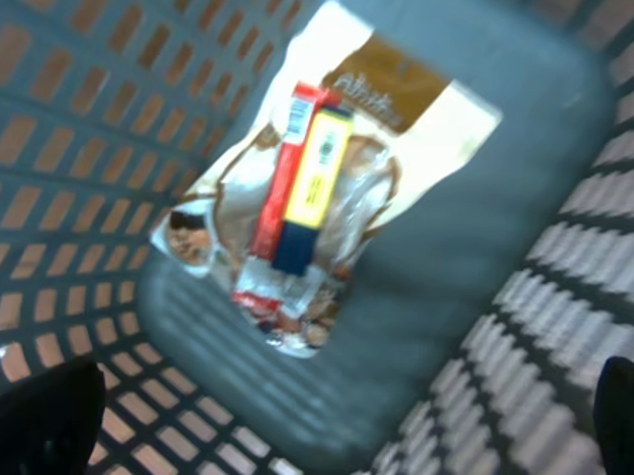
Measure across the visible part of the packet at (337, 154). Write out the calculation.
Real size ≈ 21.4 cm
Opposite edges: (228, 292), (414, 58)
Size in pixels = √((414 - 228)² + (292 - 58)²) = 299 px
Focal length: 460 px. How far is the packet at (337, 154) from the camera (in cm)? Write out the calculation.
Distance = focal length × real size / size in pixels = 460 × 21.4 / 299 = 32.9 cm
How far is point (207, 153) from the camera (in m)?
0.341
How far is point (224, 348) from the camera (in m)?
0.359
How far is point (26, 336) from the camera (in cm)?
27.5
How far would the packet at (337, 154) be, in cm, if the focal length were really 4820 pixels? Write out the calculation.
Distance = focal length × real size / size in pixels = 4820 × 21.4 / 299 = 345.0 cm
